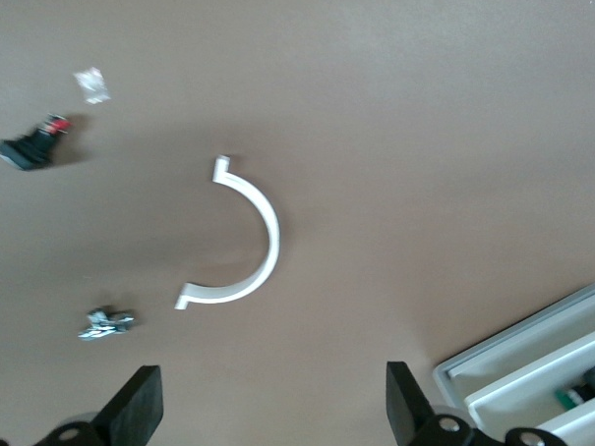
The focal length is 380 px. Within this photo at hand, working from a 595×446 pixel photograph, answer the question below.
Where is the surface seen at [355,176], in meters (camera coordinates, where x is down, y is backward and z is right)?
(-0.053, -0.433, 0.066)

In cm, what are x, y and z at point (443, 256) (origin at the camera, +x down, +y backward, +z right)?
(4.3, -47.4, 18.2)

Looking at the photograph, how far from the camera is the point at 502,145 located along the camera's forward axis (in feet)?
1.40

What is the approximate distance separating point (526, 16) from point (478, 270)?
28.8 cm

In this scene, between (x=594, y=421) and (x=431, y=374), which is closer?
(x=594, y=421)

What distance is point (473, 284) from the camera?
48.9 centimetres

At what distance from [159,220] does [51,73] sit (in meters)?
0.18

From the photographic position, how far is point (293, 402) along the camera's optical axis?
21.52 inches

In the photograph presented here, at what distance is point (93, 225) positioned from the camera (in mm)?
441

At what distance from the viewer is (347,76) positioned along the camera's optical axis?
0.40 meters

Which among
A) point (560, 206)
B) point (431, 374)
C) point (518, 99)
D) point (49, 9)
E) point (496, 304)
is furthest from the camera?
point (431, 374)

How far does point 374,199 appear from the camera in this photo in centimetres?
44.4

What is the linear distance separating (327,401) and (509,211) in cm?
35.8

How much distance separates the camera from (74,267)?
458 mm

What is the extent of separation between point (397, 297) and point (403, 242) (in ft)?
0.26

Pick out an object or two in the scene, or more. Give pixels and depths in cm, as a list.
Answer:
- button [589, 383]: 43.0 cm

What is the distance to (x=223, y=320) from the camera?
49.3cm

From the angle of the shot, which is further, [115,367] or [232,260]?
[115,367]
